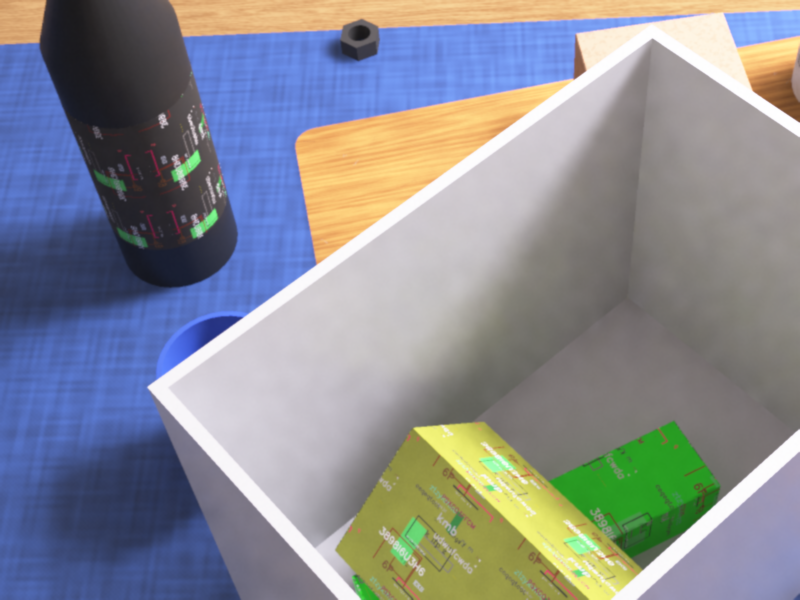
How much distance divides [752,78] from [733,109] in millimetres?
311

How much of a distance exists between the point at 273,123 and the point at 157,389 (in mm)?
416

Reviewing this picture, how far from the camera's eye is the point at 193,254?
0.850 m

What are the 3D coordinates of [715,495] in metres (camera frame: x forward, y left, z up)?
(0.723, -0.167, -0.104)

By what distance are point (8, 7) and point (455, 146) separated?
4.899 feet

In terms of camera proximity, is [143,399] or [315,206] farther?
[315,206]

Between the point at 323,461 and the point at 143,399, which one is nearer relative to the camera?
the point at 323,461

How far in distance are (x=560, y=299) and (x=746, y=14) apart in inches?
12.81

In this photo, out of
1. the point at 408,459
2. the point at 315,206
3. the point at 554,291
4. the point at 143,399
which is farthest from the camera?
the point at 315,206

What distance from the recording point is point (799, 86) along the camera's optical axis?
90.4 centimetres

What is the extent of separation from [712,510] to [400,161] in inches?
17.90

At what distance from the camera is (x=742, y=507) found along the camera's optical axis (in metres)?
0.519

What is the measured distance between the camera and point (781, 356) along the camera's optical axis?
28.99 inches

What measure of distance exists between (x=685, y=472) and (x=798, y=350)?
0.088m

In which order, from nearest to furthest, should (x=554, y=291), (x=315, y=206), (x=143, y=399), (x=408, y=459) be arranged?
(x=408, y=459) → (x=554, y=291) → (x=143, y=399) → (x=315, y=206)

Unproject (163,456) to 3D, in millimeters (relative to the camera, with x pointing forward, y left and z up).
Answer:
(801, 139, -92)

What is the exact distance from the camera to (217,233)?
855mm

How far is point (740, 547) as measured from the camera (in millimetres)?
559

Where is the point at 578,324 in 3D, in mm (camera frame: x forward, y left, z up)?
(810, -106, -15)

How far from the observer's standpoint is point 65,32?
710 mm

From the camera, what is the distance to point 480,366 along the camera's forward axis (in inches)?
29.72

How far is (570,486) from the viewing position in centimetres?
72.2
